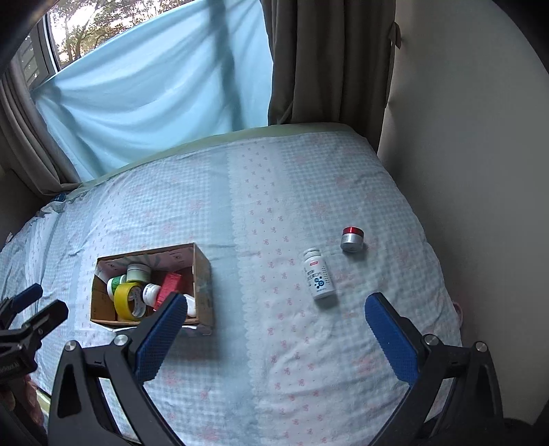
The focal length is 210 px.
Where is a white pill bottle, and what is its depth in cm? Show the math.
Position in the image: (319, 281)
Edges: (306, 276), (327, 269)
Size in pixels = √((327 - 306)² + (276 - 269)²) = 22 px
True size ≈ 4.3 cm
Depth = focal length · true size / size in pixels = 210 · 4.3 / 22 = 41.0 cm
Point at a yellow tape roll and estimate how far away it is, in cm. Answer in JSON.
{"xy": [128, 291], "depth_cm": 36.6}
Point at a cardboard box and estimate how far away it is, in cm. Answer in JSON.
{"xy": [187, 260], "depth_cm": 44.6}
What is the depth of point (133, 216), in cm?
57.1
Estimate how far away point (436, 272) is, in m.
0.41
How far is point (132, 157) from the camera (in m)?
0.91
